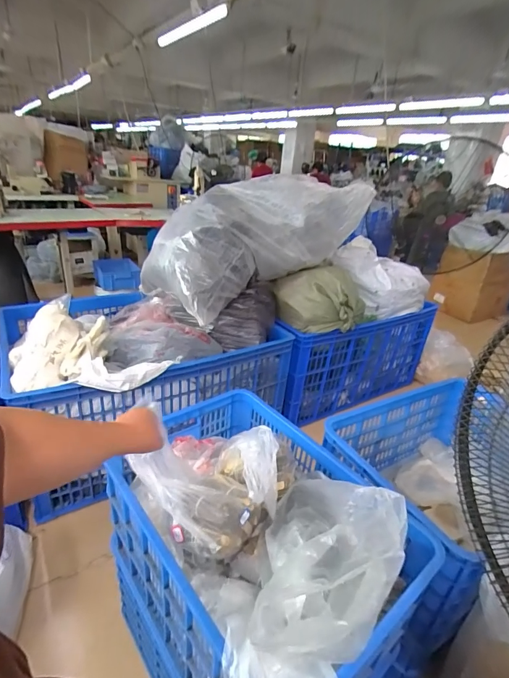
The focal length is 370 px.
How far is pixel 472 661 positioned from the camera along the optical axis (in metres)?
0.68

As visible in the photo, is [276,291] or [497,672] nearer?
[497,672]

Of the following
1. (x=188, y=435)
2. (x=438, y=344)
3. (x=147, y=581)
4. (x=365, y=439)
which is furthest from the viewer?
(x=438, y=344)

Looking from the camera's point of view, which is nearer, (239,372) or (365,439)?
(365,439)

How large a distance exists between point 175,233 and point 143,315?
392 millimetres

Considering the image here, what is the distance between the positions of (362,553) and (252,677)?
20.2 centimetres

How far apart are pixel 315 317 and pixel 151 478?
3.473 ft

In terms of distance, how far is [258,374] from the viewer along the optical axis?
1498 millimetres

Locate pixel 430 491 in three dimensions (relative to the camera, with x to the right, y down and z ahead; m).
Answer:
(0.521, 0.452, 1.085)

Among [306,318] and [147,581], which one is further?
[306,318]

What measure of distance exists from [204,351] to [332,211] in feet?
2.47

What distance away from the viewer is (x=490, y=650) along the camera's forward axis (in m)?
0.67

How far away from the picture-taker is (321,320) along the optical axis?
155.1cm

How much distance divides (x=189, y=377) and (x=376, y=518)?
2.782 feet

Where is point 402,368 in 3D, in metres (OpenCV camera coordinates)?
(0.855, 0.170, 2.123)

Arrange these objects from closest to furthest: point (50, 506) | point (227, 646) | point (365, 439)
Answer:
point (227, 646) < point (365, 439) < point (50, 506)

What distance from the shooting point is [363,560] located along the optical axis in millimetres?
507

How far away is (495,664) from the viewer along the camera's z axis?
2.145 feet

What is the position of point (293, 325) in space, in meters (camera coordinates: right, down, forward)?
(0.171, -0.060, 1.597)

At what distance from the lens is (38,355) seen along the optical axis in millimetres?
1108

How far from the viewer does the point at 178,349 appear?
130.1 cm

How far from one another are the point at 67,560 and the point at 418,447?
4.129 ft

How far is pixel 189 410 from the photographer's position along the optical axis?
0.92 metres
